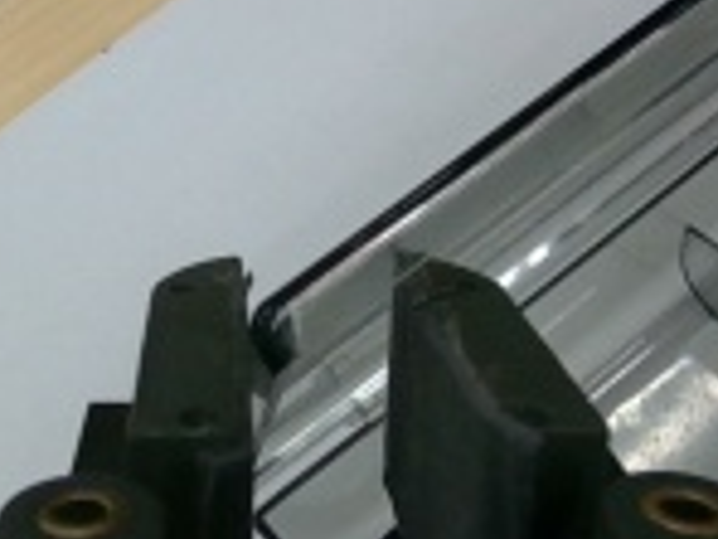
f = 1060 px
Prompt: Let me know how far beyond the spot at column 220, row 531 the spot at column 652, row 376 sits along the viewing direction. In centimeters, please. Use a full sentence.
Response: The additional distance from the camera to the spot at column 652, row 376, beyond the spot at column 220, row 531, is 18.1cm.

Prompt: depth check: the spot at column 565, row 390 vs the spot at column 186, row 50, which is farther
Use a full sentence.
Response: Of the spot at column 565, row 390 and the spot at column 186, row 50, the more remote from the camera is the spot at column 186, row 50.

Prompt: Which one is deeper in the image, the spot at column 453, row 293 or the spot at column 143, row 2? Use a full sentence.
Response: Out of the spot at column 143, row 2 and the spot at column 453, row 293, the one further from the camera is the spot at column 143, row 2.

